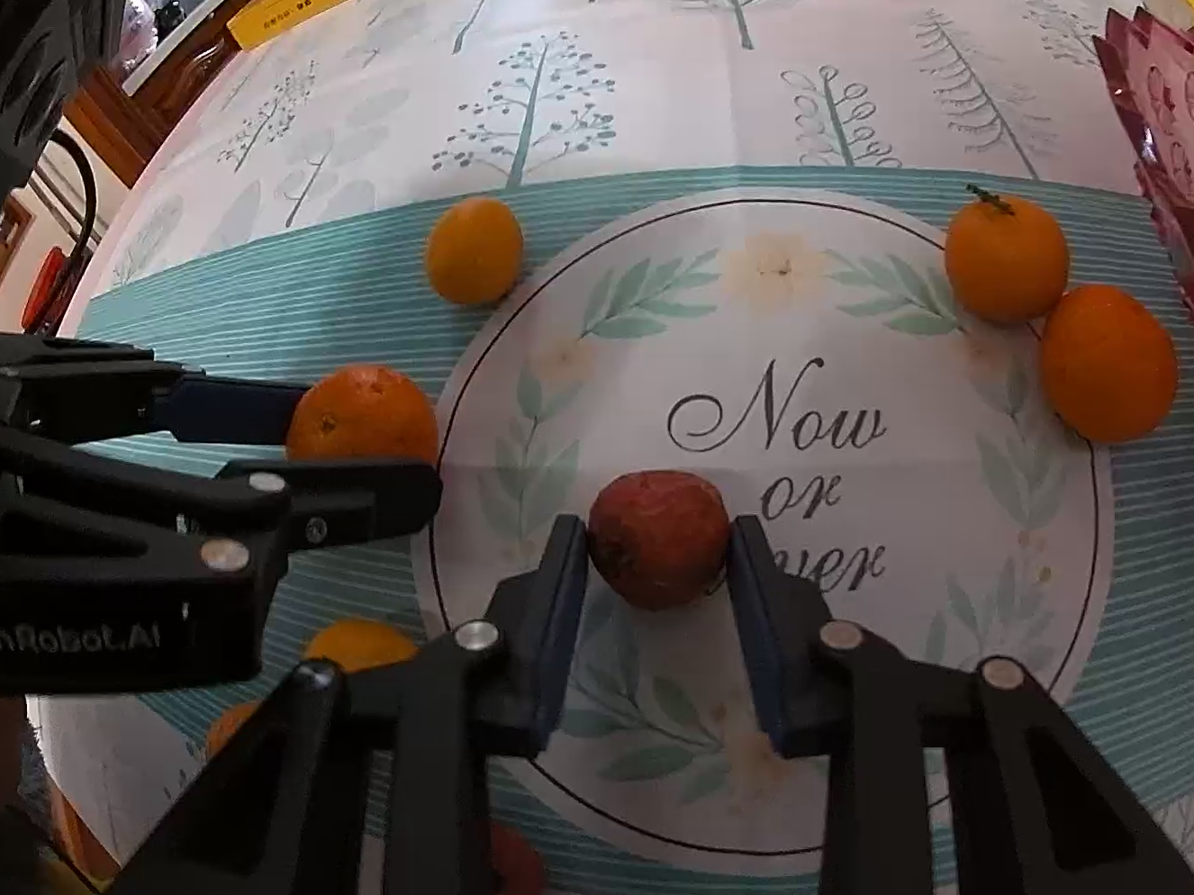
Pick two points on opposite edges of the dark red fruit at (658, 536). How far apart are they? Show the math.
Actual size ~ 3.0 cm
Endpoints: (655, 470), (663, 611)
Apparent size = sqrt((663 - 655)**2 + (611 - 470)**2) = 141 px
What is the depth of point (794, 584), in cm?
9.2
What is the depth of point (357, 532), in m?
0.098
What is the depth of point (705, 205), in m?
0.181
